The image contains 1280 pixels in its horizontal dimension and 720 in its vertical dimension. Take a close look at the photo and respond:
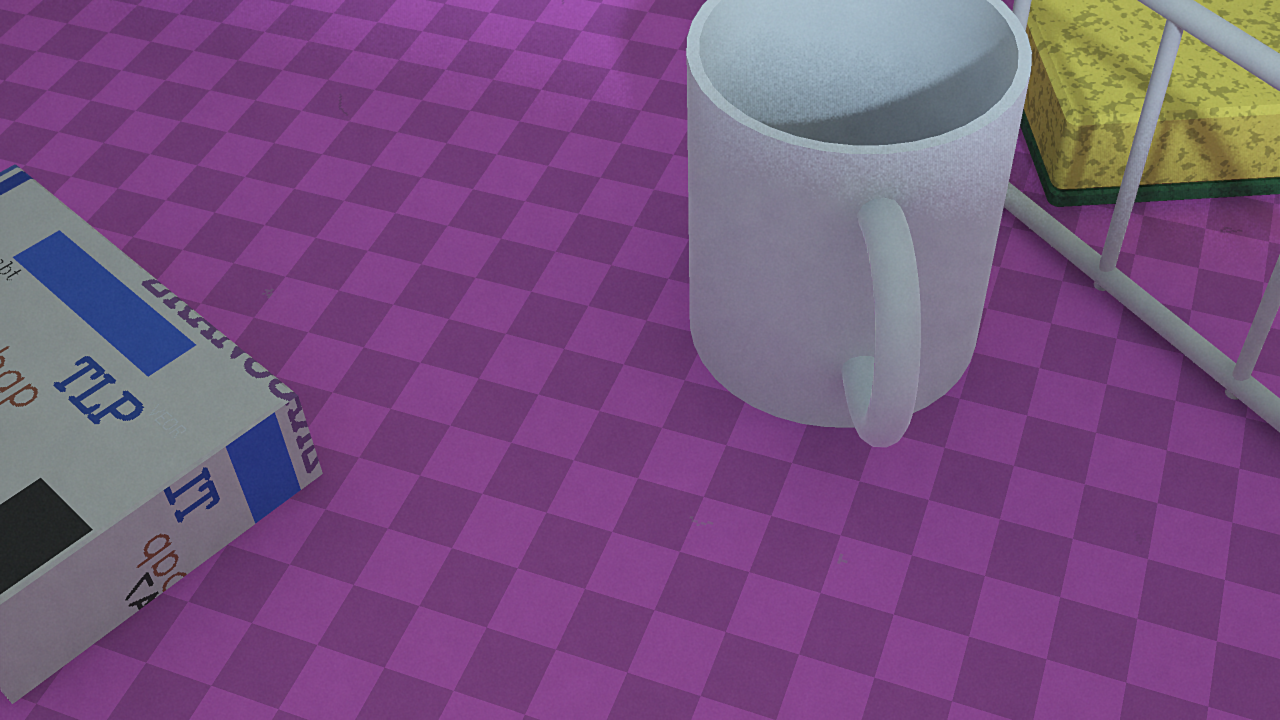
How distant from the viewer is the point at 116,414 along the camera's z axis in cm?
34.8

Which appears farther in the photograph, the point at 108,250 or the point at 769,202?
the point at 108,250

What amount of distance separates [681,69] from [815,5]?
0.390 ft

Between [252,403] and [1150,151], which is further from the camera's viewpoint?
[1150,151]

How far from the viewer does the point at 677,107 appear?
474 mm

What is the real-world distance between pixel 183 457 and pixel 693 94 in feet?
0.481

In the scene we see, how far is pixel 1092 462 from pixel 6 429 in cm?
26.9

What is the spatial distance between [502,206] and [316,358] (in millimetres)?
79

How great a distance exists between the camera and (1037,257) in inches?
16.55

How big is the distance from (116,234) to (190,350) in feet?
0.325

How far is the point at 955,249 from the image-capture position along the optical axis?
342 mm

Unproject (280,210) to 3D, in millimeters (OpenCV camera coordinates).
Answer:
(-111, -46, 446)

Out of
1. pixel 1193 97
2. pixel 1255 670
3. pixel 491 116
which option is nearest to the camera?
pixel 1255 670

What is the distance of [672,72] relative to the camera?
487 mm

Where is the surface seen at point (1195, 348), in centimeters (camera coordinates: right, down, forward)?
(14.8, -0.3, 38.5)

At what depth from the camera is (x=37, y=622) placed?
12.74 inches

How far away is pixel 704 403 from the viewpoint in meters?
0.387

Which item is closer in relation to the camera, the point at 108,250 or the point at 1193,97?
the point at 108,250

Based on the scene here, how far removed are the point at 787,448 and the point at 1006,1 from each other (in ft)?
0.722

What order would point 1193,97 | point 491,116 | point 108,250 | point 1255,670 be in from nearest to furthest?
point 1255,670 < point 108,250 < point 1193,97 < point 491,116

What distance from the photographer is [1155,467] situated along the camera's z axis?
1.204 ft

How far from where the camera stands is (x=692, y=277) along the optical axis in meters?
0.384

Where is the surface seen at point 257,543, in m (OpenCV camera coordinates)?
(-0.096, 0.046, 0.360)
